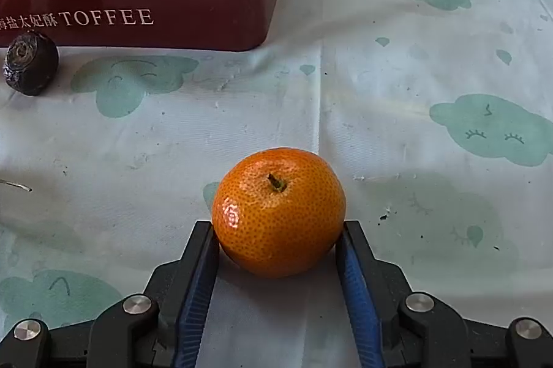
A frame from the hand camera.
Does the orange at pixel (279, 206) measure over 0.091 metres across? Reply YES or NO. NO
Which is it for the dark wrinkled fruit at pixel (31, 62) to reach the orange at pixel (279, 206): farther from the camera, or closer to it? closer
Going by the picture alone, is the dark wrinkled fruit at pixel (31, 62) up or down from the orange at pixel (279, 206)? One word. up
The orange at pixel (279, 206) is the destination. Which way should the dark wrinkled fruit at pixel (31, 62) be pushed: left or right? right
